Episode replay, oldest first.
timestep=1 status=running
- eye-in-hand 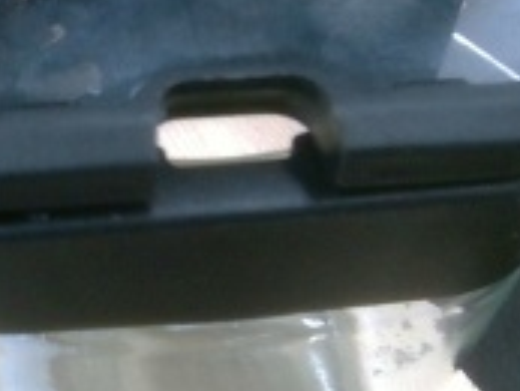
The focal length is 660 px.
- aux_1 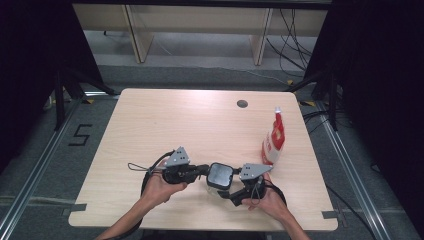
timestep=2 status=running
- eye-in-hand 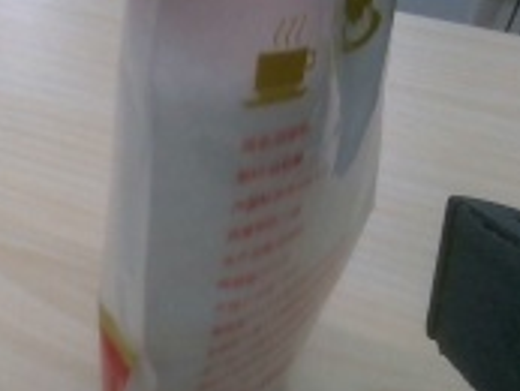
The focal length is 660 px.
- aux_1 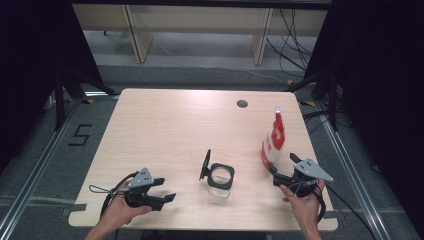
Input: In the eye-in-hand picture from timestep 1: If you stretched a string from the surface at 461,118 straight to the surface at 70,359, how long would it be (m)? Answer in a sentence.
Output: In the real scene, the surface at 461,118 and the surface at 70,359 are separated by 0.038 metres, point to point.
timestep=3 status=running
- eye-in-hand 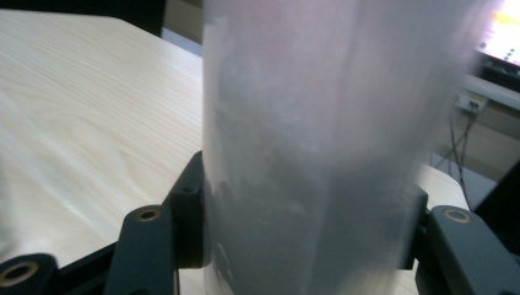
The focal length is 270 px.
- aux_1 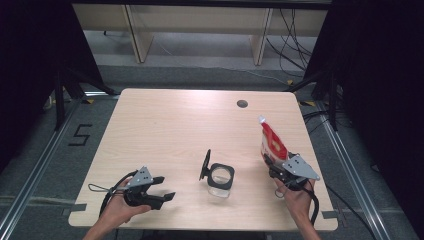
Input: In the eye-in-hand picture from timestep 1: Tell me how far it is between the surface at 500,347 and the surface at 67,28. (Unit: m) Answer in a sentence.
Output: distance from the surface at 500,347 to the surface at 67,28 is roughly 0.068 metres
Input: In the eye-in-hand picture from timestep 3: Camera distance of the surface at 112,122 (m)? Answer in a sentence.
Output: From the lens, the surface at 112,122 is about 0.290 metres away.
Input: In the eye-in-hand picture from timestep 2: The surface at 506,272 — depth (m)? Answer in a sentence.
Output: In camera coordinates, the surface at 506,272 has a depth of 0.090 metres.
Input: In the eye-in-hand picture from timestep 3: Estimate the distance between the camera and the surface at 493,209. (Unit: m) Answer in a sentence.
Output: From the lens, the surface at 493,209 is about 1.039 metres away.
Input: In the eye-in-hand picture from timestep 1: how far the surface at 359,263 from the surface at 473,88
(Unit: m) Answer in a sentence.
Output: The direct distance between the surface at 359,263 and the surface at 473,88 works out to 0.016 metres.
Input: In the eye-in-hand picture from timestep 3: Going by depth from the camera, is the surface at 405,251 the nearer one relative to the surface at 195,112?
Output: Yes
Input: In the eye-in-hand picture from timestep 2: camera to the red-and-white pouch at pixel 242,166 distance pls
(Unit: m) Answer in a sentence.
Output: From where the picture was taken, the red-and-white pouch at pixel 242,166 is about 0.115 metres away.
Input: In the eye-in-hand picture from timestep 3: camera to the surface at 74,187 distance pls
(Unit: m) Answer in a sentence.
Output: The range from the camera to the surface at 74,187 is 0.206 metres.
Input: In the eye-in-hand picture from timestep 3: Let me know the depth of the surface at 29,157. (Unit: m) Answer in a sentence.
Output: From where the picture was taken, the surface at 29,157 is about 0.217 metres away.
